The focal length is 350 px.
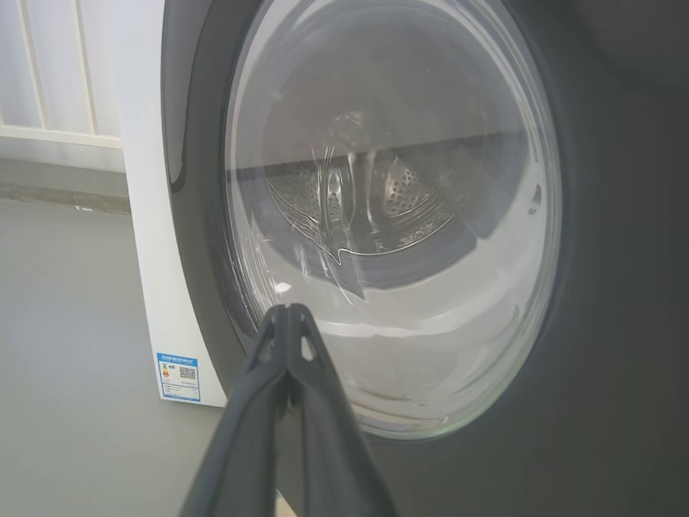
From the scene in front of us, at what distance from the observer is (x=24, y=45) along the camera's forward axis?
2.637ft

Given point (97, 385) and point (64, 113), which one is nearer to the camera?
point (97, 385)

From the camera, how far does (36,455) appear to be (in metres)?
0.471

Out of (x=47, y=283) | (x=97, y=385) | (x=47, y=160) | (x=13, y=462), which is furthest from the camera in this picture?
(x=47, y=160)

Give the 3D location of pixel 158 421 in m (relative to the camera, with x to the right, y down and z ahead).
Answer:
(-0.307, 0.273, 0.561)

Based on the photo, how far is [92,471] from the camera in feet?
1.556

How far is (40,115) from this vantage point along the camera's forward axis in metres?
0.907

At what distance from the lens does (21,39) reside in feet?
2.612

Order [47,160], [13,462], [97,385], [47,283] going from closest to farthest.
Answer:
1. [13,462]
2. [97,385]
3. [47,283]
4. [47,160]

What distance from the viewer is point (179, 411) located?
58.3 cm

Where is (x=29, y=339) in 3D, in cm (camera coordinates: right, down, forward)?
(-63.1, 16.6, 63.3)

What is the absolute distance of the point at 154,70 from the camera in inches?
12.48

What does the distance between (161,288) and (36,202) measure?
101.8 cm

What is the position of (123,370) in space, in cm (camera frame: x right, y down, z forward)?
(-41.4, 21.3, 62.6)

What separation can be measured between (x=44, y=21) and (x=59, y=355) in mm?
851

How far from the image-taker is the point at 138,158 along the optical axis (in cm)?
36.0

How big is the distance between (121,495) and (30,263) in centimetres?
69.1

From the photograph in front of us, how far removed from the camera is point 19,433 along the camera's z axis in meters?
0.490

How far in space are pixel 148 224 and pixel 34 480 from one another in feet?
1.359

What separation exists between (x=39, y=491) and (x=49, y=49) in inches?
40.64

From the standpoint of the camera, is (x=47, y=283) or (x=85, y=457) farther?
(x=47, y=283)

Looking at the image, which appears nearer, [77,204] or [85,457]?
[85,457]

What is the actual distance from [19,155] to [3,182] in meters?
0.133
